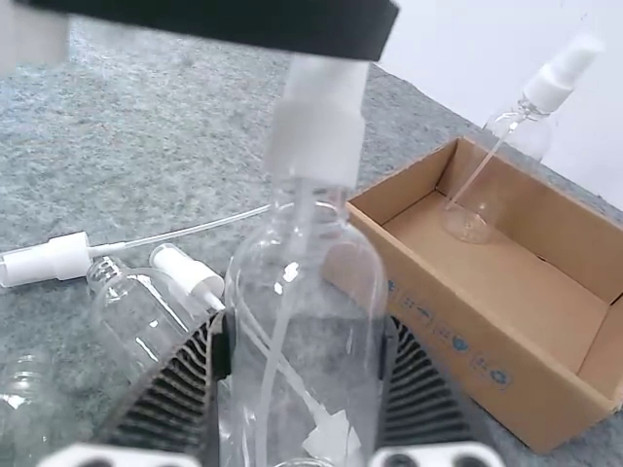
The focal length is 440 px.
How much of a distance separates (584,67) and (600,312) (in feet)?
0.52

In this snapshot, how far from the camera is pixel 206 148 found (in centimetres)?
33.1

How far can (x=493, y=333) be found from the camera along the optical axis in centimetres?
20.1

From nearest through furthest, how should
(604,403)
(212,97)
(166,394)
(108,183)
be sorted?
(166,394) → (604,403) → (108,183) → (212,97)

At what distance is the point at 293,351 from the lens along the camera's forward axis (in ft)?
0.36

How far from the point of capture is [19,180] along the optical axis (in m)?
0.27

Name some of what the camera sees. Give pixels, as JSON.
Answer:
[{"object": "bottle", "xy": [304, 273]}]

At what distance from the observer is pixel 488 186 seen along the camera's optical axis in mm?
299

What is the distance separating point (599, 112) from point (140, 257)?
0.40m

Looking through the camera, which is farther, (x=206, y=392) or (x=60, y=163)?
(x=60, y=163)

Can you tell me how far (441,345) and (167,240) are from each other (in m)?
0.16

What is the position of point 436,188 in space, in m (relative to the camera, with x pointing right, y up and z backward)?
(0.095, 0.038, -0.359)

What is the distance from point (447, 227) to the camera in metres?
0.32

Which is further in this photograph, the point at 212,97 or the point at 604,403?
the point at 212,97

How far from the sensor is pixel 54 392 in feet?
0.61

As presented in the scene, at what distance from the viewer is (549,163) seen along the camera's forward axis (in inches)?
17.27

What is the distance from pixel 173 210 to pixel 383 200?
135 millimetres

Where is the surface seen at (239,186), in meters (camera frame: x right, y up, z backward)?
(-0.056, 0.033, -0.305)
